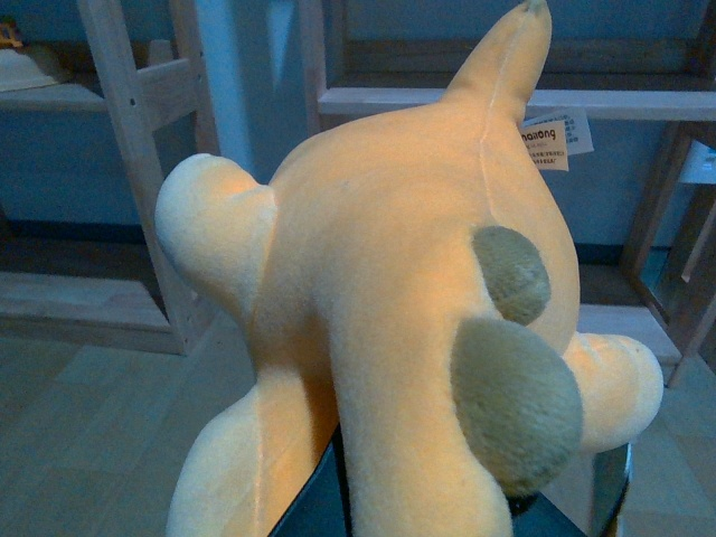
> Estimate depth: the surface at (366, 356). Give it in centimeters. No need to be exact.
7
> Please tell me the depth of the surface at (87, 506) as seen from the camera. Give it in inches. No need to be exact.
26
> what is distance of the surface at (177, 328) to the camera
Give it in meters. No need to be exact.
0.88
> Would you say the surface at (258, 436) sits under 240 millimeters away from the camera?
Yes
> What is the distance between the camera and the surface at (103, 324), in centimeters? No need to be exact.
95
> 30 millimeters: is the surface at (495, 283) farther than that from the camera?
Yes
